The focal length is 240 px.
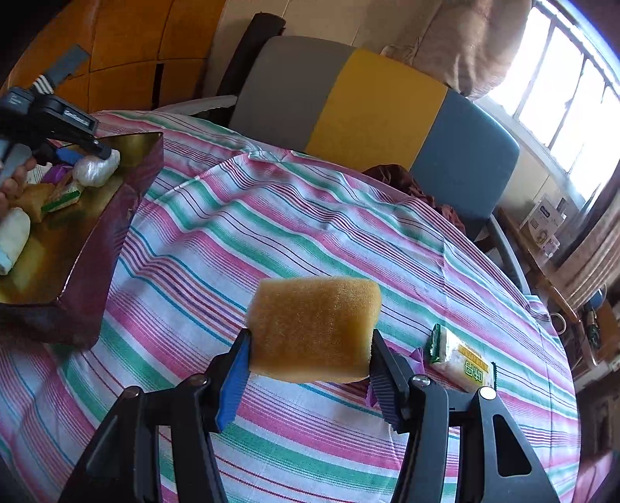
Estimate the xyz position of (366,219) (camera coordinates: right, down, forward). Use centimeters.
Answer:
(8.0, -7.0, 31.8)

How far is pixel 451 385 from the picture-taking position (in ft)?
0.62

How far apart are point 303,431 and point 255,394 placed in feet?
0.13

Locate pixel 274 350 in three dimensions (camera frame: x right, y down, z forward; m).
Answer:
(-0.016, 0.038, 0.107)

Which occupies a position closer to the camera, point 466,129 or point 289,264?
point 289,264

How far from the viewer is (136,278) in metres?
0.16

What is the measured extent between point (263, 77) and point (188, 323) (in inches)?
39.87

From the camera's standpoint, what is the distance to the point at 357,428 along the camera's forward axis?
0.14 m

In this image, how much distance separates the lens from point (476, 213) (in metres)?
0.73

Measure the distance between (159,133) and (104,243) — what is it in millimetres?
203

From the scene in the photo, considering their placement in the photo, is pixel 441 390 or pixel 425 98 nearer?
pixel 441 390

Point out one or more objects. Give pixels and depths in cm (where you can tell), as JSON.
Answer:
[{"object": "yellow-brown sponge", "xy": [314, 321], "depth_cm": 11.2}, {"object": "maroon outer wall", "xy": [128, 186], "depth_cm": 15.7}, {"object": "striped tablecloth", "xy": [271, 232], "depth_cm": 24.2}, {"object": "purple wrapper", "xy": [419, 356]}]

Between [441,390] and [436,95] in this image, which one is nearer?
[441,390]

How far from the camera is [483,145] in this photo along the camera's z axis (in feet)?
2.01

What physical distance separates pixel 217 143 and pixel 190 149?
0.06 metres

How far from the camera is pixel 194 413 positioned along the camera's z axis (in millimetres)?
58

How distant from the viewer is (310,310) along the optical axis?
0.12 metres

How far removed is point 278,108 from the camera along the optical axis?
77.5cm
